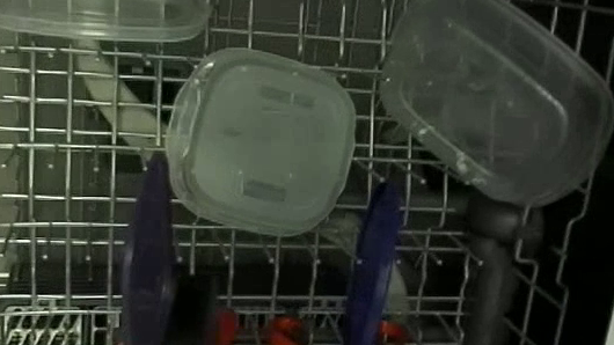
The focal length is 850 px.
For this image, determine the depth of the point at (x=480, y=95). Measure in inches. 28.5 in.
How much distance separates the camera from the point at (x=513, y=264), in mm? 849 mm.
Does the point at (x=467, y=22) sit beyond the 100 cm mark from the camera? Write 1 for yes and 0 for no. 0
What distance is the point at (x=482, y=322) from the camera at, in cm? 88.4 cm.
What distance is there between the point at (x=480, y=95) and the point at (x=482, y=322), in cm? 27.6 cm.
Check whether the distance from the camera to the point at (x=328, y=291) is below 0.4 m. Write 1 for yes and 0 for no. 0
